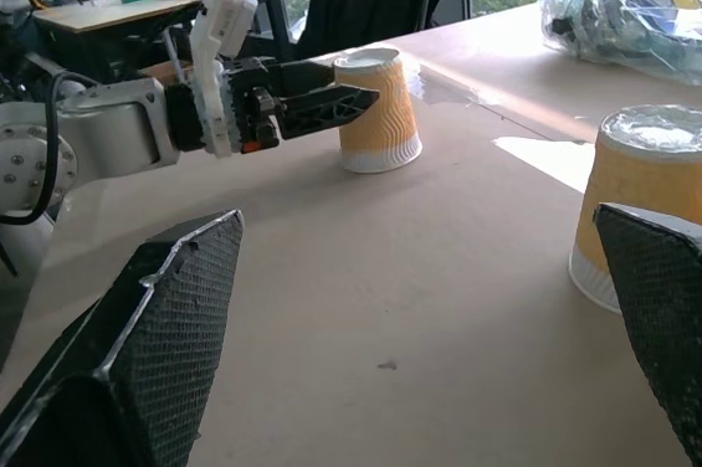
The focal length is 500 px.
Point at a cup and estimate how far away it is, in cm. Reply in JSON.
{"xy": [382, 140], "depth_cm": 38.4}
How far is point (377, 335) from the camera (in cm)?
24.9
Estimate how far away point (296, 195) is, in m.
0.38
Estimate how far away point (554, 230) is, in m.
0.30
